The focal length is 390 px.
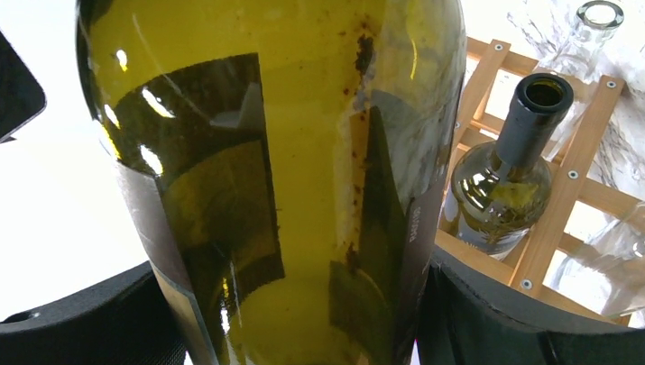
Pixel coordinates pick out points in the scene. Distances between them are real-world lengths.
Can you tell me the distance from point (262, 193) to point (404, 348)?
2.57 inches

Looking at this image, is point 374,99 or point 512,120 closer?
point 374,99

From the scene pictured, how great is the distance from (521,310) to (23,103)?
0.16m

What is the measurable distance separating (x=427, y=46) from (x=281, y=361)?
68 mm

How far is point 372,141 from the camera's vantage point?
6.4cm

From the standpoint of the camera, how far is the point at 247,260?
70 mm

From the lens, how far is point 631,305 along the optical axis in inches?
11.45

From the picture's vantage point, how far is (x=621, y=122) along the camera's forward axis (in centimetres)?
36.8

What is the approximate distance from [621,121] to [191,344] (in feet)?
1.41

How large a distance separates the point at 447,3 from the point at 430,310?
0.09 meters

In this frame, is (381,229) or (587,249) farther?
(587,249)

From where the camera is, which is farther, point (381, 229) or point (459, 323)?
point (459, 323)

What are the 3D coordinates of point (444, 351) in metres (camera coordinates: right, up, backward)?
(0.033, -0.046, -0.104)

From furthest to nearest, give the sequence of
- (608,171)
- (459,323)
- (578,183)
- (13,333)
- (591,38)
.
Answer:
1. (608,171)
2. (578,183)
3. (591,38)
4. (459,323)
5. (13,333)

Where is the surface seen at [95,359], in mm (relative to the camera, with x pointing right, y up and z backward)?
(-44, -34, -73)

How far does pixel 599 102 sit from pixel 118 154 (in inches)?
15.97

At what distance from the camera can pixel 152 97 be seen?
0.188 feet

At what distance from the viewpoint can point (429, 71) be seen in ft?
0.21

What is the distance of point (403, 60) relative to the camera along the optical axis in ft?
0.20

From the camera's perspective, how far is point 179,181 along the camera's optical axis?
0.206 feet

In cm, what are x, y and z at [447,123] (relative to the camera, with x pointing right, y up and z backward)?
(2.3, 1.1, -7.2)

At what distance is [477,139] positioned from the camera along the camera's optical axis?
0.37 m

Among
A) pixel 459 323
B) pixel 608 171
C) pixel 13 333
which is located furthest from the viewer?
pixel 608 171
